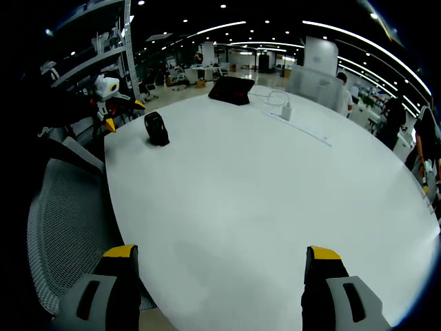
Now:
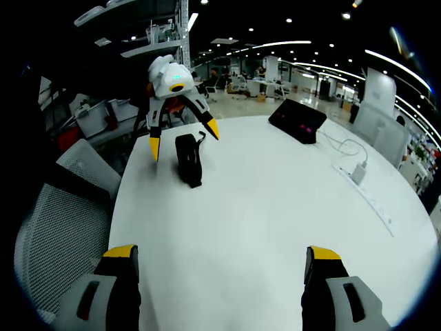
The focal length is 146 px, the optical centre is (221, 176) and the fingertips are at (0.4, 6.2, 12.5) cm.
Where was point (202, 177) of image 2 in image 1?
[169, 137]
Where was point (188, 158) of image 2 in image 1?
[157, 125]
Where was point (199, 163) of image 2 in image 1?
[165, 128]
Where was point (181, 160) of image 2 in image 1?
[152, 129]
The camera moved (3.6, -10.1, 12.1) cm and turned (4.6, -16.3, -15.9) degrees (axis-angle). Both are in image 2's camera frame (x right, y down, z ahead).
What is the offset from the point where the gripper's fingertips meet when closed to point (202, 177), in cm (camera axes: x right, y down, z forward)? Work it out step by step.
In image 1: (169, 137)
Lens distortion: too large to triangulate
Estimated depth ≈ 31.6 cm
Right of the camera = (x − centre x) × depth ÷ focal length = (202 − 221) × 31.6 ÷ 146 = -4.1 cm
Down from the camera = (y − centre y) × depth ÷ focal length = (177 − 176) × 31.6 ÷ 146 = 0.2 cm
From the fingertips = (right, down, depth) − fingertips = (-4.1, 0.2, 31.6) − (0.4, 6.2, 12.5) = (-4.5, -6.0, 19.1) cm
Between the fingers? no
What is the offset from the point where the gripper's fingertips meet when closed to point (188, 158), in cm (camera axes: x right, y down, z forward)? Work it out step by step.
In image 1: (157, 125)
Lens distortion: too large to triangulate
Estimated depth ≈ 28.6 cm
Right of the camera ≈ -6.7 cm
Down from the camera ≈ -3.6 cm
From the fingertips = (right, down, depth) − fingertips = (-6.7, -3.6, 28.6) − (0.4, 6.2, 12.5) = (-7.1, -9.8, 16.1) cm
Between the fingers? no
